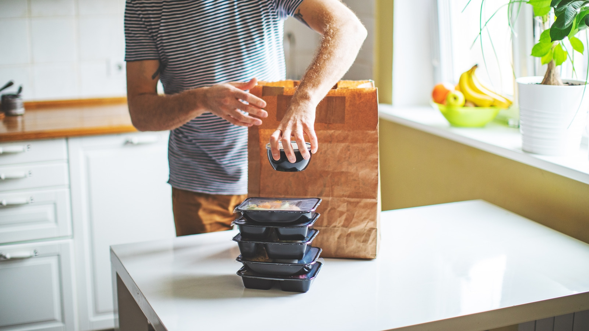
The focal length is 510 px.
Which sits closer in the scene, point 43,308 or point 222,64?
point 222,64

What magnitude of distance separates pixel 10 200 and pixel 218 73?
1.19 meters

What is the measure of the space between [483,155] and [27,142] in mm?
1733

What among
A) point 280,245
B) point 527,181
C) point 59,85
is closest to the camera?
point 280,245

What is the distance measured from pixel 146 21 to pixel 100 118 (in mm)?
1046

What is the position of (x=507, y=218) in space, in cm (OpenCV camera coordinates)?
(55, 14, 133)

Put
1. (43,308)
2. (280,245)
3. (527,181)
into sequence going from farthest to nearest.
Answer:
(43,308) > (527,181) > (280,245)

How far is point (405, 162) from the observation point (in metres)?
2.06

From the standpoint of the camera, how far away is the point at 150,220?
2328 mm

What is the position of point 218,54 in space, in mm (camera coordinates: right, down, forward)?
(-210, -309, 1425)

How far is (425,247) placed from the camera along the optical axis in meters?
1.13

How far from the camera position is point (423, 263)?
105 centimetres

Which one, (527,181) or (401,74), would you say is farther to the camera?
(401,74)

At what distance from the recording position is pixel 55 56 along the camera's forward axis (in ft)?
8.64

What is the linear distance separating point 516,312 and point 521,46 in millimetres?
1148

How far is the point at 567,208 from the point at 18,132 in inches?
76.9

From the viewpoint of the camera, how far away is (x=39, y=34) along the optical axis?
8.52 ft

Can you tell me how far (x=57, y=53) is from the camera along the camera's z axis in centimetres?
263

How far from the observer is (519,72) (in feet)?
5.86

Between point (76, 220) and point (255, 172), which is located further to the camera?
point (76, 220)

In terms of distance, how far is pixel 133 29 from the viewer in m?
1.44

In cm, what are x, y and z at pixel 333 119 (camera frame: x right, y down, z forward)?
(8, -9, 101)

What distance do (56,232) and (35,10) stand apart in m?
1.18
